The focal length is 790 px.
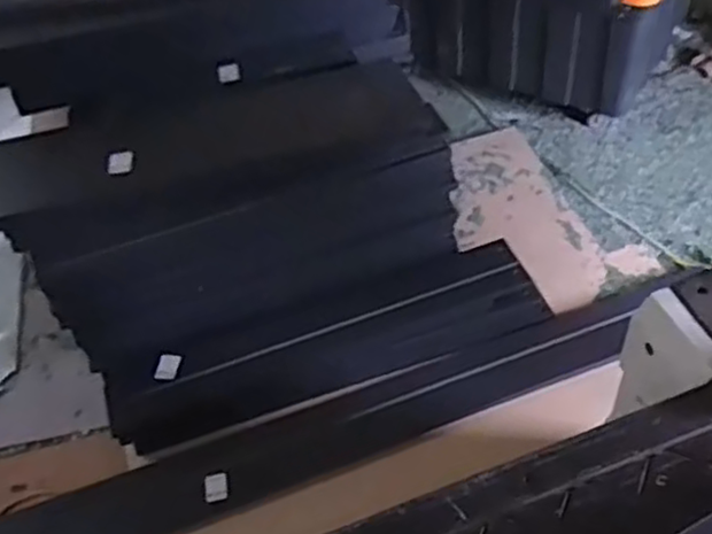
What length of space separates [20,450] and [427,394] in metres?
0.918

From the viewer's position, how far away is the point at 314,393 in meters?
1.773

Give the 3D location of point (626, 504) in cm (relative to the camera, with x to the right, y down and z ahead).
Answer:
(28.8, 25.2, 78.9)

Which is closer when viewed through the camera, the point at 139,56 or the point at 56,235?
the point at 56,235

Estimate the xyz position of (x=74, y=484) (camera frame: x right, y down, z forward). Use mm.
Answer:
(-589, 467, 1707)

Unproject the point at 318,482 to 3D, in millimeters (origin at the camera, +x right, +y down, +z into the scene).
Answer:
(-76, 469, 1677)

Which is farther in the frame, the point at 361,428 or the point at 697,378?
the point at 361,428

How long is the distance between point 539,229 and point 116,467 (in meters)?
1.200

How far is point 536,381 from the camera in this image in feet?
5.823

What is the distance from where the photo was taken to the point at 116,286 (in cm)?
172.0

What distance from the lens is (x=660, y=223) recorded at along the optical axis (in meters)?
2.070

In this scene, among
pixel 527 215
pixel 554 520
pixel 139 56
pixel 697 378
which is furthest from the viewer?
pixel 527 215

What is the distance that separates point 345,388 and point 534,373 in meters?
0.438

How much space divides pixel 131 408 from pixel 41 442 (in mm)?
247

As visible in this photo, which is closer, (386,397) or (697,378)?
(697,378)

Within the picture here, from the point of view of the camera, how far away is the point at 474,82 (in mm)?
2507

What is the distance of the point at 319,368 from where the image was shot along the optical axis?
5.842 ft

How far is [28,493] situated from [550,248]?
4.459 ft

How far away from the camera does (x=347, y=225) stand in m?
1.762

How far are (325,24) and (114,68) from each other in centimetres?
48.3

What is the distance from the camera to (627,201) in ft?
6.989

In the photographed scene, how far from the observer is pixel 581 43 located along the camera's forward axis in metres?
2.172

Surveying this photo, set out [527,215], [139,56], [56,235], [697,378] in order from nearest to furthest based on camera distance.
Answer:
[697,378] → [56,235] → [139,56] → [527,215]
